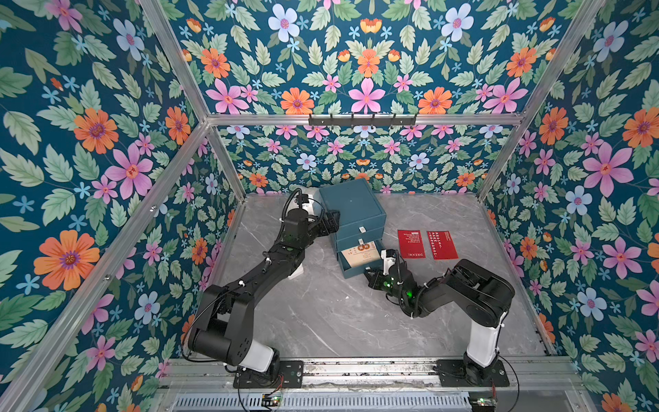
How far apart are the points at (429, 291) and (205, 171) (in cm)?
91.7
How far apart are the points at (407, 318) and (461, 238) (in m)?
0.433
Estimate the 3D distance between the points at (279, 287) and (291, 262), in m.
0.345
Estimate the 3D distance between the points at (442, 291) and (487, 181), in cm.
83.3
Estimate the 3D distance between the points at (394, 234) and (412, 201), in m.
0.222
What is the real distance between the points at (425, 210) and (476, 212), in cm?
23.2
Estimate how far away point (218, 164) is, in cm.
107.0
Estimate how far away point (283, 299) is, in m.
0.910
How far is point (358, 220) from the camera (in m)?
0.841
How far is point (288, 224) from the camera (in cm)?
65.6
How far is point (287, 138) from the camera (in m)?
1.027
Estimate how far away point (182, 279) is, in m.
0.857
